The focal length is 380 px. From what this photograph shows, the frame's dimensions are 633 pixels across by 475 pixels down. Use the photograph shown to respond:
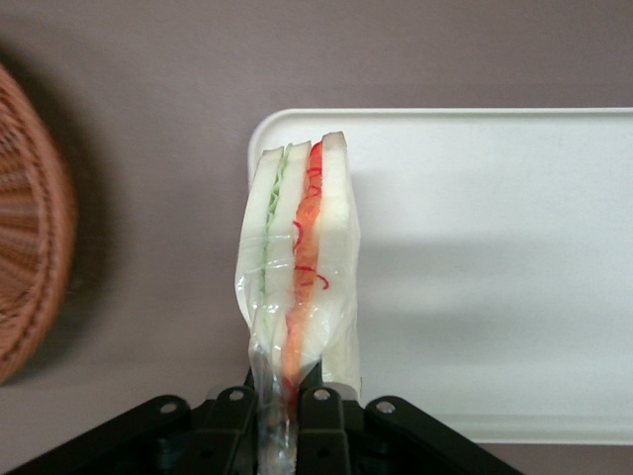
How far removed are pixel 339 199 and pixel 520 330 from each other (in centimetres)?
22.6

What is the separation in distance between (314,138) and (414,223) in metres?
0.101

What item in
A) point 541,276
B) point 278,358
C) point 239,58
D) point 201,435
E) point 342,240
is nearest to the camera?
point 201,435

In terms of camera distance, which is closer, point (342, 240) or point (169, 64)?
point (342, 240)

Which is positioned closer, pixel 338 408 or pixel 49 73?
pixel 338 408

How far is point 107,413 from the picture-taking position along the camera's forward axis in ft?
1.089

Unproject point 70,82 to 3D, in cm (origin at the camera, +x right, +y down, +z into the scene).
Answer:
(-18.7, -12.0, 28.7)

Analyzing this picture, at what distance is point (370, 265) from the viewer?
0.997 feet

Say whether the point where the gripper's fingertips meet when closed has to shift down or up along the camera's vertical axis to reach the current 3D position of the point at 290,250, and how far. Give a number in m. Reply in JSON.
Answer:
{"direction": "up", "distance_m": 0.049}

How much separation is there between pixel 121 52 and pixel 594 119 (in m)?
0.355

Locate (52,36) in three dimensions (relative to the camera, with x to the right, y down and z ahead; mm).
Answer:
(-196, -152, 282)

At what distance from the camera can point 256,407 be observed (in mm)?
115

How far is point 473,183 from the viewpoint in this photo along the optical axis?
0.959ft

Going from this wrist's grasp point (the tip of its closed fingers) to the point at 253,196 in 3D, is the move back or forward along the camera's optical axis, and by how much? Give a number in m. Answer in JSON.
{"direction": "forward", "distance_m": 0.021}

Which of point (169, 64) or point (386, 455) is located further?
point (169, 64)

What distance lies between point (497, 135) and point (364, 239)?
0.416 feet

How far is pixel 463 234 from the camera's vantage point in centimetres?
29.9

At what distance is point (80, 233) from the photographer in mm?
305

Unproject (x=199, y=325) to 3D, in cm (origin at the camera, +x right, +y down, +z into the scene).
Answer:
(-9.9, 6.8, 31.7)

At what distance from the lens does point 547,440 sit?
323 mm

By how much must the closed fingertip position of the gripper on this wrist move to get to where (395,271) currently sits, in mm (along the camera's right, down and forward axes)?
(72, -29, 141)

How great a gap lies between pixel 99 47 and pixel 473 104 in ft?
0.921

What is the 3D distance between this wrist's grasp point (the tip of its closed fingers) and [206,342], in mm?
179

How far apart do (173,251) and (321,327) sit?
207 mm

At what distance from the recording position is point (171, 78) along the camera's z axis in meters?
0.286

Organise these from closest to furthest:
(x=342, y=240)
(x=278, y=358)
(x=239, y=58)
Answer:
(x=278, y=358), (x=342, y=240), (x=239, y=58)

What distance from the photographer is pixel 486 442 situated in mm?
327
